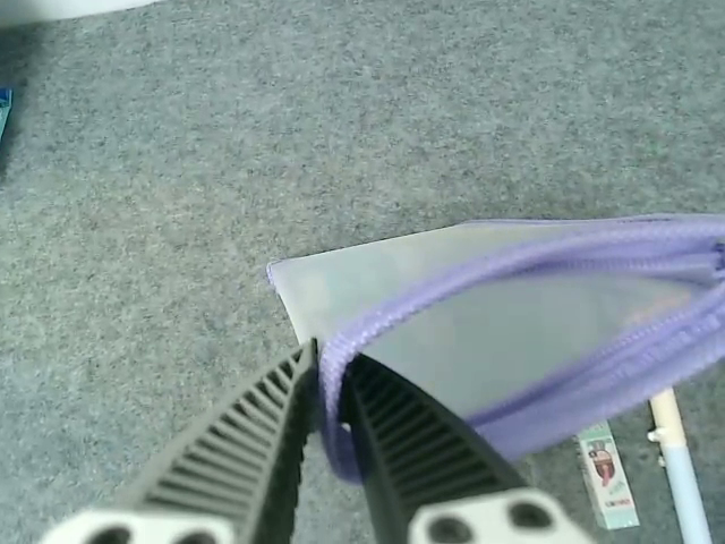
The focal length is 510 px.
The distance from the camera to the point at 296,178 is 34.2 cm.
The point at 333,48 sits 37.9 cm from the camera.
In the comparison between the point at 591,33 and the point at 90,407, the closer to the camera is the point at 90,407.
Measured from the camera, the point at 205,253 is 32.6 cm away.
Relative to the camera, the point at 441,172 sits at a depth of 33.7 cm.
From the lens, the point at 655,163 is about 33.0 cm away.
